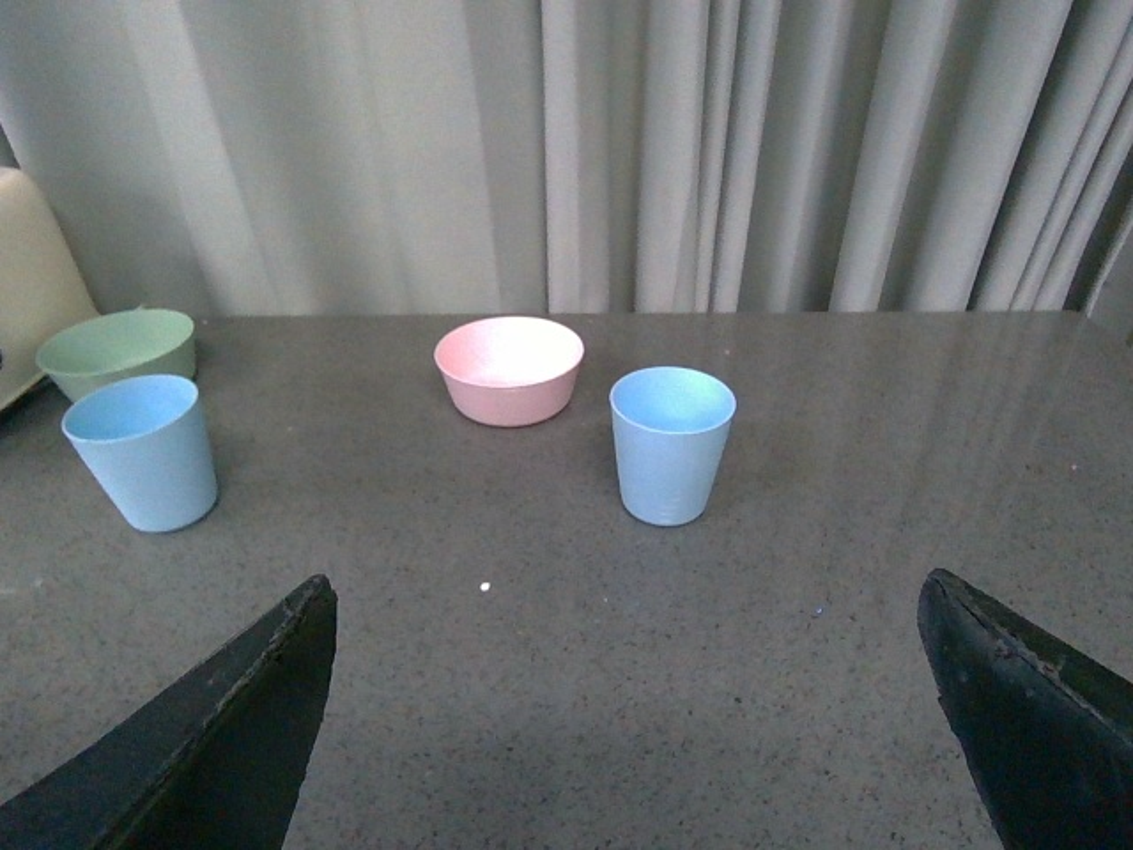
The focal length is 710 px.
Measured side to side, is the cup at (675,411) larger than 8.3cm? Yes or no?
no
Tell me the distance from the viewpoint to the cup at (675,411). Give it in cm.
roughly 47.5cm
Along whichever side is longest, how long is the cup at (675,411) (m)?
roughly 0.104m
